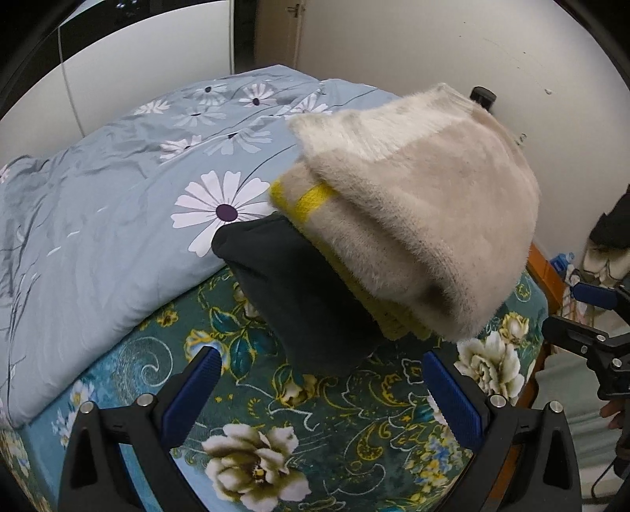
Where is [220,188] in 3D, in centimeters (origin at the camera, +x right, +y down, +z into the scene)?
(-18.1, -16.1, 41.2)

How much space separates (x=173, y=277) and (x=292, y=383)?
26.1cm

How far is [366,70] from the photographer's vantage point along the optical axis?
1.295m

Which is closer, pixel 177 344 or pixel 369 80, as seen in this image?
pixel 177 344

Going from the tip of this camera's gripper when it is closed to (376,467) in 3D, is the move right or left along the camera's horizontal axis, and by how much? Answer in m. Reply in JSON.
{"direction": "right", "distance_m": 0.085}

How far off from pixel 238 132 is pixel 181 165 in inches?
6.04

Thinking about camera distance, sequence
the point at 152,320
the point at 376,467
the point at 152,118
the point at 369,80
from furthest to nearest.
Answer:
the point at 369,80
the point at 152,118
the point at 152,320
the point at 376,467

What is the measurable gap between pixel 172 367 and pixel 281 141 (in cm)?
48.4

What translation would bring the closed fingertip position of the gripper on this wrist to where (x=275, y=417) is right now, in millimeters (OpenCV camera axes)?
(-58, 166, 164)

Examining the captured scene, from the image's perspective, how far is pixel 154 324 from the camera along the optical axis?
34.6cm

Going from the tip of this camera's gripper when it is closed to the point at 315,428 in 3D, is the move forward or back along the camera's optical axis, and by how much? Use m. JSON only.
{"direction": "forward", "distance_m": 0.158}

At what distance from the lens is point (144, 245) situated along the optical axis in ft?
1.199

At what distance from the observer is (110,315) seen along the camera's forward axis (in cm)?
31.3

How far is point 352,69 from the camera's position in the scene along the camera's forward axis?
136.4cm

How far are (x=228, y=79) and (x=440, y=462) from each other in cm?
129.1

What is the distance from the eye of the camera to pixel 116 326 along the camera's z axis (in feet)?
1.039

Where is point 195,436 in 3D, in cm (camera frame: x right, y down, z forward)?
(-17.6, 23.4, 26.0)

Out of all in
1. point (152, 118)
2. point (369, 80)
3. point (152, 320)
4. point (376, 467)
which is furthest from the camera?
point (369, 80)

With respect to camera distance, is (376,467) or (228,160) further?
(228,160)

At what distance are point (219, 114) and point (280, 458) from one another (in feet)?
2.753

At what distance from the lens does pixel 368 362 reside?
343 millimetres

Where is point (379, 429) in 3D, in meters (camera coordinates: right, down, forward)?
(0.090, 0.223, 0.290)

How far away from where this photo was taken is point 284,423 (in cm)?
29.1

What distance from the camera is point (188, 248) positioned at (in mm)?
372

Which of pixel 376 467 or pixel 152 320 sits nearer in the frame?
pixel 376 467

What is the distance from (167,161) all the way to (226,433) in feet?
1.916

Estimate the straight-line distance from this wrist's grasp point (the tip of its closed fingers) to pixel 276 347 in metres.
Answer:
0.244
